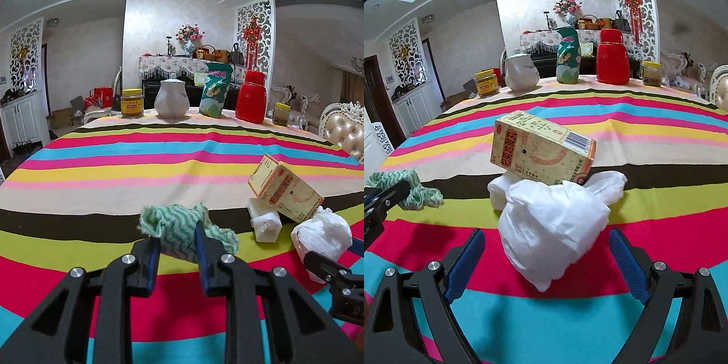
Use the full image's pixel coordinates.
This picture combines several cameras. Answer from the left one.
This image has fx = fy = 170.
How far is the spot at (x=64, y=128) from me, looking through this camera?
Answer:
Roughly 294.1 cm.
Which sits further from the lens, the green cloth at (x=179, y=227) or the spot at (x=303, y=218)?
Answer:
Farther: the spot at (x=303, y=218)
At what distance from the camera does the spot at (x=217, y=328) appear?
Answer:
Looks like 10.5 cm.
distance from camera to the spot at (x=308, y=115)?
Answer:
310.0 cm from the camera.
